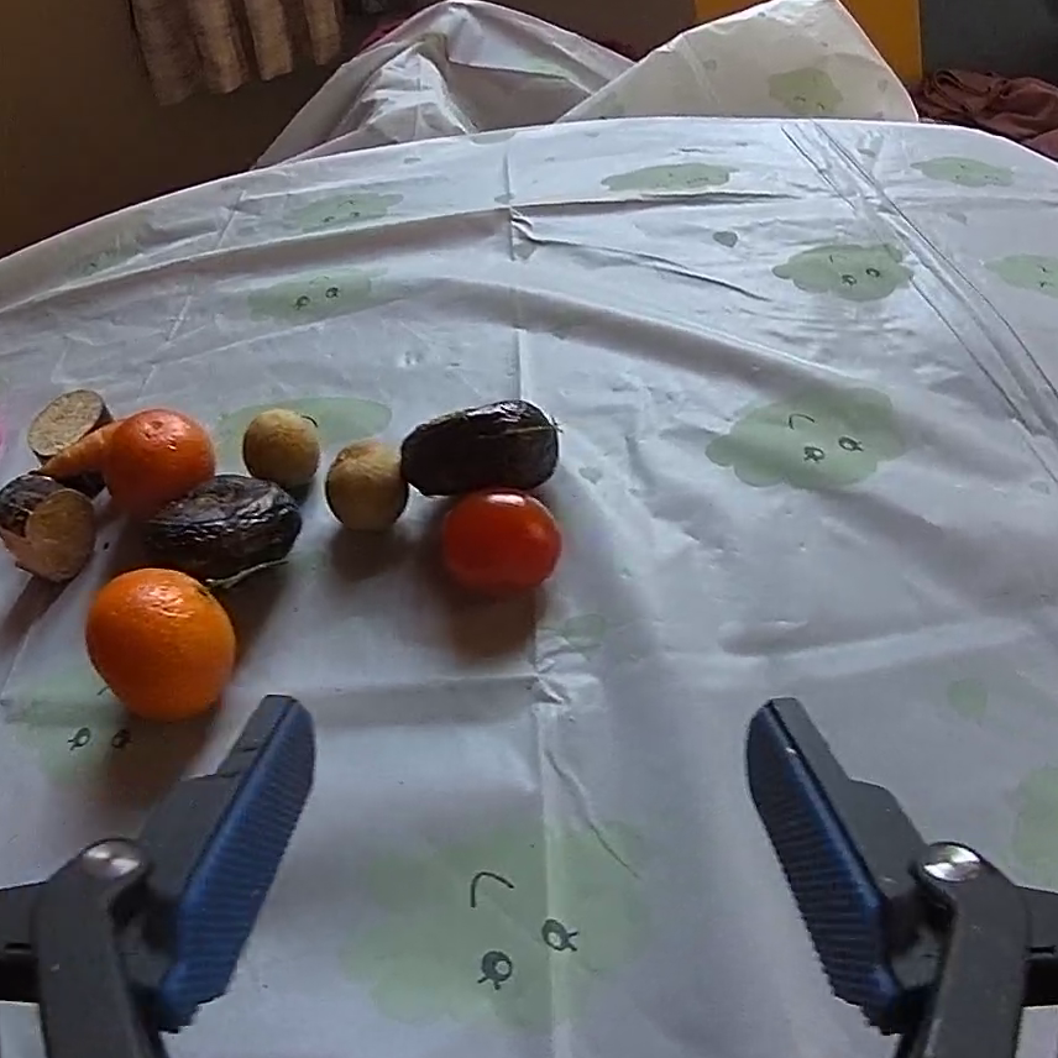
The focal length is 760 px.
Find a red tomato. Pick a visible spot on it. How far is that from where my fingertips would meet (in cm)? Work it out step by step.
Where the fingertips would meet: at (534, 713), depth: about 12.9 cm
Red tomato: at (503, 541), depth: about 19.0 cm
Ahead = object depth - fingertip depth = 19.0 - 12.9 = 6.1 cm
Right of the fingertips: about -0.7 cm
Down from the fingertips: about -2.7 cm
Straight-line distance = sqrt(ahead^2 + right^2 + down^2) = sqrt(6.1^2 + (-0.7)^2 + (-2.7)^2) = 6.7 cm
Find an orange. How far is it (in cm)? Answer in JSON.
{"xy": [160, 632], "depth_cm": 16.4}
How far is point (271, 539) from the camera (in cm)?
20.0
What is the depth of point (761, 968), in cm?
12.3
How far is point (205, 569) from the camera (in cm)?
19.0
